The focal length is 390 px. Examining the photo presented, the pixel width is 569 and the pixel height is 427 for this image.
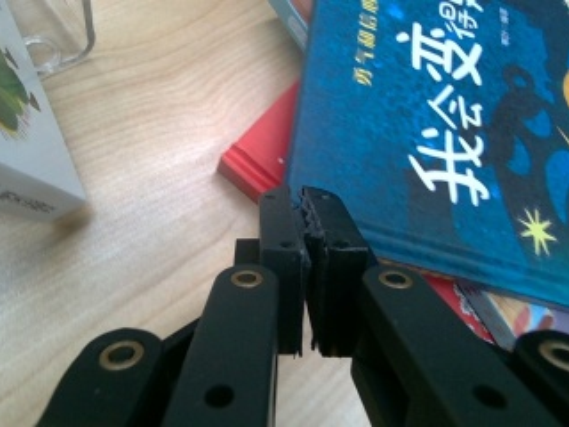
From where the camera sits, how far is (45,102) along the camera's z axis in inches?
4.87

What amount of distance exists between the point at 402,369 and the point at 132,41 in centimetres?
15.7

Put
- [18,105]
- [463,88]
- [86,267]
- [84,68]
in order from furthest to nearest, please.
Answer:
[463,88] → [84,68] → [86,267] → [18,105]

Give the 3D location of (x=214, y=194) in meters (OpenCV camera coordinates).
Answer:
(-0.027, -0.007, 0.146)

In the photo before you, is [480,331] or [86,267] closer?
[86,267]

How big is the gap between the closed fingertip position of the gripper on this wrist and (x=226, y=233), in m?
0.038

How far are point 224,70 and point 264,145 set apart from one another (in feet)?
0.142

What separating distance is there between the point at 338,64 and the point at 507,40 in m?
0.097

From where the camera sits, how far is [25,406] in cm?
10.7

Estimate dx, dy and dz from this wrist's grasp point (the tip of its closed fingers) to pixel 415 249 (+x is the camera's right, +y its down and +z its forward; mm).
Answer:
(39, 5, 14)

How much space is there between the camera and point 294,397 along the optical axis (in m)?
0.134

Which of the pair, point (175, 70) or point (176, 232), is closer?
point (176, 232)

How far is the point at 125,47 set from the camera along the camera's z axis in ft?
0.500

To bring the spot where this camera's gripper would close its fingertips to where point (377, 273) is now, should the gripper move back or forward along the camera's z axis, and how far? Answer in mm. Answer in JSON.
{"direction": "back", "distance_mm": 37}

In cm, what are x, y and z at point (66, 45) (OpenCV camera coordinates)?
(-8.5, -6.6, 14.4)

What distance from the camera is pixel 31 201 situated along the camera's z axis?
0.327 feet

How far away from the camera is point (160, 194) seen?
0.457 ft

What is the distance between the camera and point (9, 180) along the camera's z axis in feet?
0.278

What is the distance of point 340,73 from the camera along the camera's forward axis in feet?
0.480

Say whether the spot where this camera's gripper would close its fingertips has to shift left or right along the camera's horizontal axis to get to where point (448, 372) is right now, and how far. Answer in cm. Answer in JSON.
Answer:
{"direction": "right", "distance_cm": 1.9}

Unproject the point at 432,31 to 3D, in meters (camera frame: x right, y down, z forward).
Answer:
(0.065, -0.080, 0.174)

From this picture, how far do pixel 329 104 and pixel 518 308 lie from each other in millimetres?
105

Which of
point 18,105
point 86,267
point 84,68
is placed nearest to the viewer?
point 18,105

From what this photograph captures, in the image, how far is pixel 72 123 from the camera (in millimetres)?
136

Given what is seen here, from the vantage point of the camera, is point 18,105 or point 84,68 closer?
point 18,105

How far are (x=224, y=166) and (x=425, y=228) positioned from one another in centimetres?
7.4

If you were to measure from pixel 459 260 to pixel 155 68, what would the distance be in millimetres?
136
